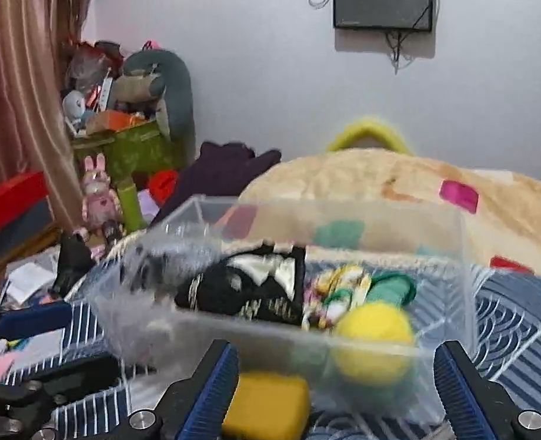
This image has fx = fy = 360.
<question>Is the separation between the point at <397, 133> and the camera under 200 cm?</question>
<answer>Yes</answer>
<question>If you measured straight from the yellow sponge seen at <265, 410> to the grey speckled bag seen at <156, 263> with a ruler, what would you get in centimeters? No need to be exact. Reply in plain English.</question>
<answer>Going straight from the yellow sponge seen at <265, 410> to the grey speckled bag seen at <156, 263> covers 13 cm.</answer>
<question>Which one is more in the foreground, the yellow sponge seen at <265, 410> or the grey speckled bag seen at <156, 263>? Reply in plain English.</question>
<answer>Comparing the yellow sponge seen at <265, 410> with the grey speckled bag seen at <156, 263>, the nearer to the camera is the yellow sponge.</answer>
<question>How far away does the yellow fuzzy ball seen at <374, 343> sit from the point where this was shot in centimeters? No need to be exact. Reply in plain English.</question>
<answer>The scene depth at the yellow fuzzy ball seen at <374, 343> is 16 cm.</answer>
